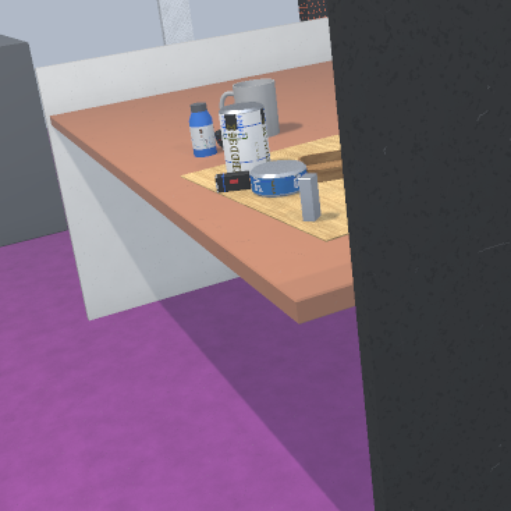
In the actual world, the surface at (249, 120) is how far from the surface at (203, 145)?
21.8 centimetres.
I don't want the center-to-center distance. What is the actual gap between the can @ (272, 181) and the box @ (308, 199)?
9.8 centimetres.
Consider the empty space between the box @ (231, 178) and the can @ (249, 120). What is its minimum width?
4.8 centimetres.
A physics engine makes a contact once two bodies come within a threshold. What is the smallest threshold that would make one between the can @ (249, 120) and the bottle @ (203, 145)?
13.0 centimetres.
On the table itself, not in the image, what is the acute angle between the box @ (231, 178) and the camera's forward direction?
85°.
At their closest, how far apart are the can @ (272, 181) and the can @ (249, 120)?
5.1 centimetres.
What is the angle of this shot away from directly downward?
69°.
